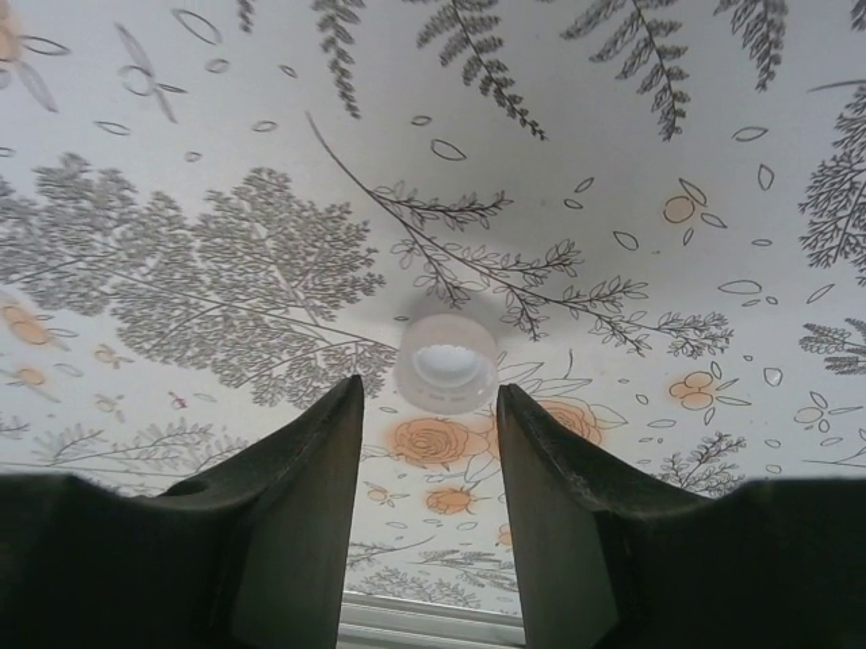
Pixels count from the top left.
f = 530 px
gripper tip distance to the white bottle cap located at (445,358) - 16 millimetres.
